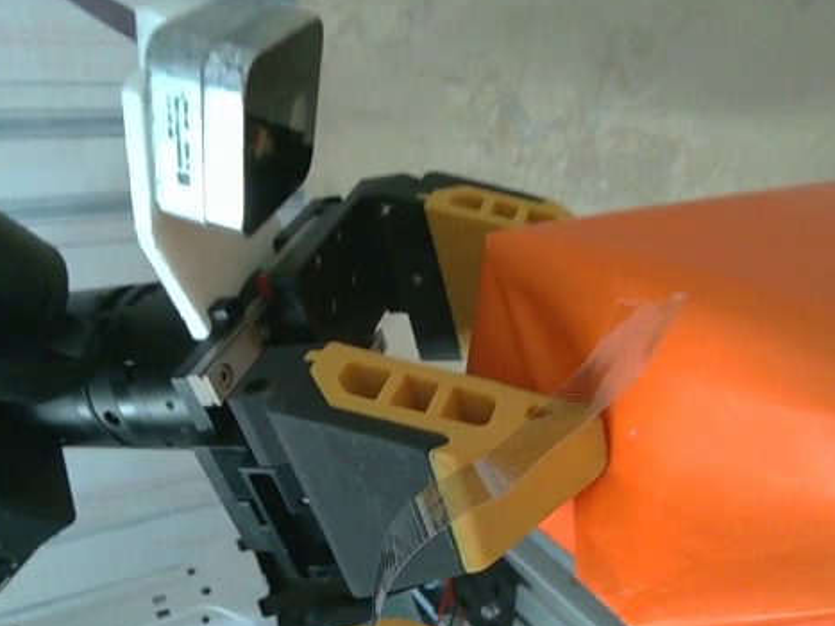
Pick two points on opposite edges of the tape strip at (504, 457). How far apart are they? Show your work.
Real size ≈ 8.9 cm
Edge pixels: (376, 575), (683, 294)
Size in the image = sqrt((683 - 376)^2 + (575 - 294)^2) = 416 px
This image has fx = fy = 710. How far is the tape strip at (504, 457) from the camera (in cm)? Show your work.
Depth = focal length * real size / size in the image = 710 * 8.9 / 416 = 15.2 cm
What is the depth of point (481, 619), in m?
0.494
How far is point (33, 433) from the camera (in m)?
0.242
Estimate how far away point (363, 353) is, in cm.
15.9
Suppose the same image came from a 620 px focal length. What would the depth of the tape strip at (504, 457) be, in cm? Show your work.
Depth = focal length * real size / size in the image = 620 * 8.9 / 416 = 13.3 cm
